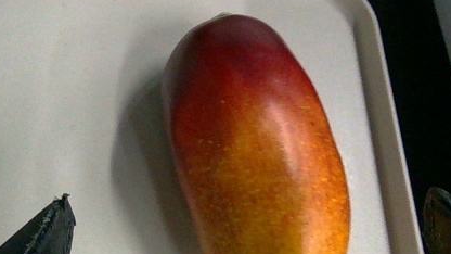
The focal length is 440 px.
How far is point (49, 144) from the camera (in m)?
0.183
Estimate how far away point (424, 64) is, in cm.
22.8
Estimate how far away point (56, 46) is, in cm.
20.0
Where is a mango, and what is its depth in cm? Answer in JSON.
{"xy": [258, 172], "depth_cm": 13.3}
